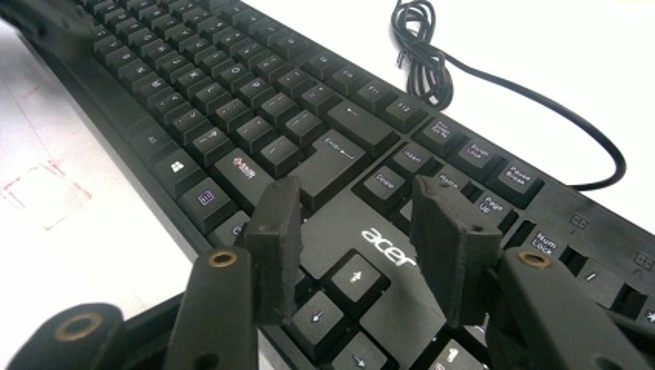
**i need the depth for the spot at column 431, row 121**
Approximately 15.9 cm.

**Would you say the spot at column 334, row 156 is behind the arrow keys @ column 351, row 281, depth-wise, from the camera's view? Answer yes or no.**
Yes.

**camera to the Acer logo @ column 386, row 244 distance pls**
Approximately 12.9 cm.

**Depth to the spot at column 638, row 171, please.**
Approximately 16.7 cm.

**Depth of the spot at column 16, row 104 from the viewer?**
Approximately 20.8 cm.

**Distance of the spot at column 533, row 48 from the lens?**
Approximately 23.3 cm.

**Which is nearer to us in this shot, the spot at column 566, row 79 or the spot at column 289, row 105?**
The spot at column 289, row 105.

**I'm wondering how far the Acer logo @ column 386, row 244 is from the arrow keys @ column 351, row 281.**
Approximately 2.1 cm.

